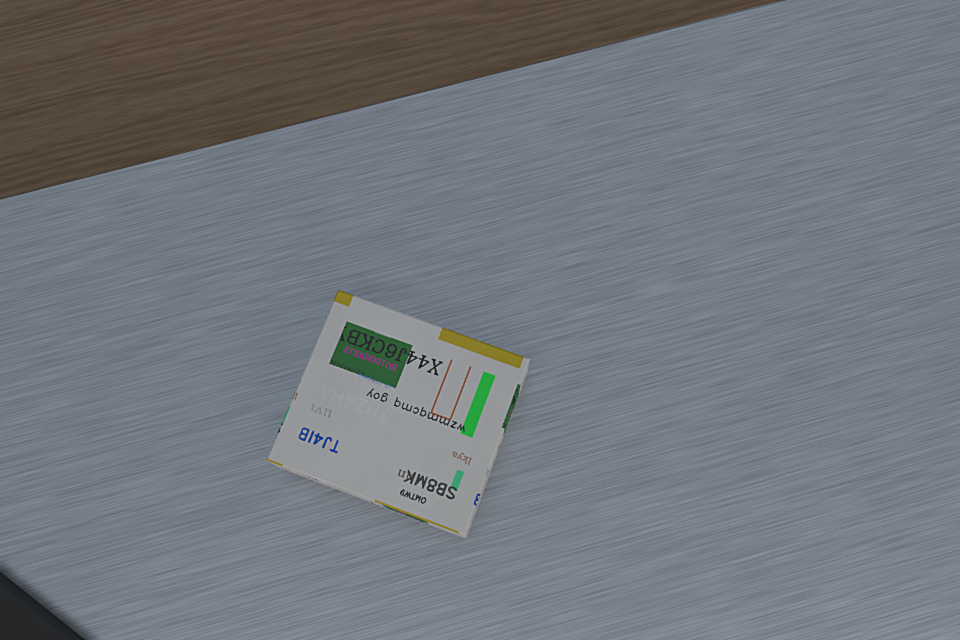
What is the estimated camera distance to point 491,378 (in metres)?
0.42

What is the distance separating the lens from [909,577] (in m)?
0.43

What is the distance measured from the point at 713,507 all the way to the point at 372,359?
15.5 cm

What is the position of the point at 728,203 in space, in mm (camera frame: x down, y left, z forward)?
(-53, -112, 466)

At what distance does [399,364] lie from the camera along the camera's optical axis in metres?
0.42

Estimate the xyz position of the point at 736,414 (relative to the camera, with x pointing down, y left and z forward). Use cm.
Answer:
(4.1, -11.0, 44.3)

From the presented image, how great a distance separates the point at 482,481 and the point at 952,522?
199 mm

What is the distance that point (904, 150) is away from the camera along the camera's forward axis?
472 millimetres

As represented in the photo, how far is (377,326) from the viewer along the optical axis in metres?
0.42

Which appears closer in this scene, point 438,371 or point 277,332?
point 438,371

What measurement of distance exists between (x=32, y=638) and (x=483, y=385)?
0.679 feet

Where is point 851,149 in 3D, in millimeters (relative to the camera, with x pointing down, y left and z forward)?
(-78, -170, 473)

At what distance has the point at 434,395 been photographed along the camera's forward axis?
417mm

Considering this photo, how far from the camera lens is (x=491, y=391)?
1.368ft

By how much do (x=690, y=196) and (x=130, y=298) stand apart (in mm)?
254

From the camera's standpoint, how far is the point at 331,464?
0.41 m

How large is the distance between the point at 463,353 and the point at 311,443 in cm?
7.1

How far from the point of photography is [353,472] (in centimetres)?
40.9

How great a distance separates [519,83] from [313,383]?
17.3 cm

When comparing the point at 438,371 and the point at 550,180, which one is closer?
the point at 438,371
